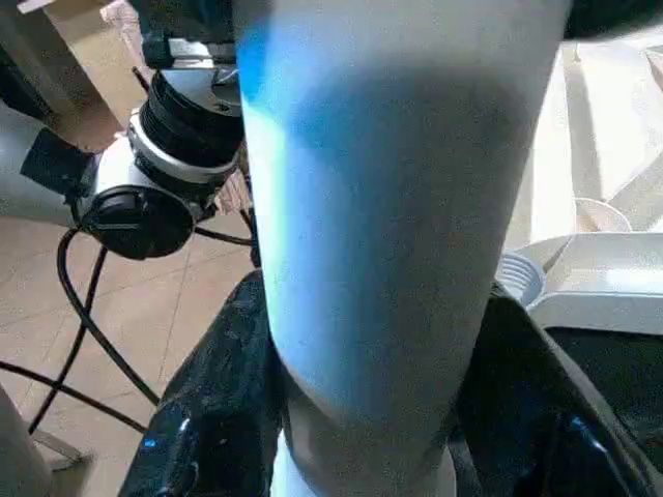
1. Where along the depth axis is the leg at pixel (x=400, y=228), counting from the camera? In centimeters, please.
5.3
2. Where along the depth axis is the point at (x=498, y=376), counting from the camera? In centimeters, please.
7.2
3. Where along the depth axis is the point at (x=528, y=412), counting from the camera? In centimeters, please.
6.5
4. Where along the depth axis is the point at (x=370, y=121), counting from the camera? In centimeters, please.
4.6
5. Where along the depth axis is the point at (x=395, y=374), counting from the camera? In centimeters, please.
6.7
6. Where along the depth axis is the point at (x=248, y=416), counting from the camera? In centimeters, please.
6.1
